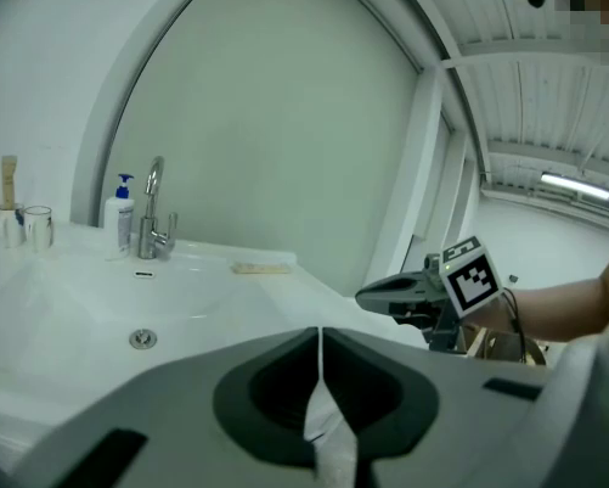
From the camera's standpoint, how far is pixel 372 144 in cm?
101.6

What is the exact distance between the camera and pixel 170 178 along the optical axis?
54.9 cm

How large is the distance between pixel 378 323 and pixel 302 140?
789mm

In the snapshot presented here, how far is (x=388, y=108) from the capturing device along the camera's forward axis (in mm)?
998

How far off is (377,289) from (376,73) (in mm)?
1342

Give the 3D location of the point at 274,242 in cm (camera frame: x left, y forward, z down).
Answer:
(14.3, 85.9, -0.5)

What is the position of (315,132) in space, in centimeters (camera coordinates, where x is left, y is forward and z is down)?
(-4.4, 79.1, -53.5)

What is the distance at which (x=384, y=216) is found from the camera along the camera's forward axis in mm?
1295

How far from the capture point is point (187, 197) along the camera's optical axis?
60.1 centimetres

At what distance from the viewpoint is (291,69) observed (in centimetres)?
62.2

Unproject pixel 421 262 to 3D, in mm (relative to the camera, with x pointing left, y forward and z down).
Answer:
(-1525, 2122, 250)

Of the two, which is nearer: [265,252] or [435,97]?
[265,252]

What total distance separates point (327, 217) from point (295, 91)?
64.0 cm

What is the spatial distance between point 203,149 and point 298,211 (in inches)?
19.10

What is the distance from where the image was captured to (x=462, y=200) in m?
2.164

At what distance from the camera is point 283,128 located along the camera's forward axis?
708mm

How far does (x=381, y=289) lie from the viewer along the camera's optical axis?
27.1 cm

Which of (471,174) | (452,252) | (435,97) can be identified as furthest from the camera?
(471,174)

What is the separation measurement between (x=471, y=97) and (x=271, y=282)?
2.534m

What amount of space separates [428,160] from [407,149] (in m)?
0.193

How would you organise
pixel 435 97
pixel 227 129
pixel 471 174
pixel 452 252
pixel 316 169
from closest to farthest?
pixel 452 252 → pixel 227 129 → pixel 316 169 → pixel 435 97 → pixel 471 174

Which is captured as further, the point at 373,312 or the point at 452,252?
the point at 373,312

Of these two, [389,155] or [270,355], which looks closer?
[270,355]
